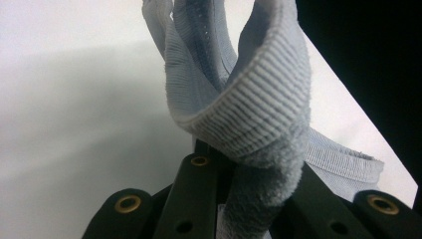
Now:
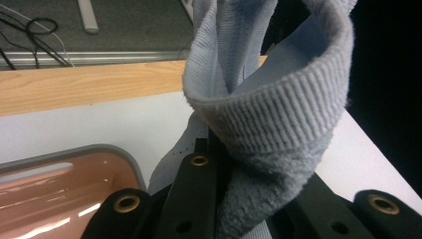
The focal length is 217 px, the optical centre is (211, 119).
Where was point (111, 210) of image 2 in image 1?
on the gripper
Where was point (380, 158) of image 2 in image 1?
[347, 99]
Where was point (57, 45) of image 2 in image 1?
out of view
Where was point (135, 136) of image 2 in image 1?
out of view
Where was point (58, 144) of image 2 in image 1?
out of view
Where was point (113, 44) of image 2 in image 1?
out of view
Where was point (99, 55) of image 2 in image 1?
out of view
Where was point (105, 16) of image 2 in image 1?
out of view
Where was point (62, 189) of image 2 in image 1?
out of view
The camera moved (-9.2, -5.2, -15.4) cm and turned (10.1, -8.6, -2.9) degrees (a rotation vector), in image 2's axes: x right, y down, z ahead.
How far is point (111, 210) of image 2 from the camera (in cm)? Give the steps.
Same point in image 1: it moves with the camera, so can't triangulate
Depth by eye ≈ 5.8 cm
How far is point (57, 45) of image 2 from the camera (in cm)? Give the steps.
Same point in image 1: out of view, so can't triangulate
Depth by eye ≈ 110.2 cm
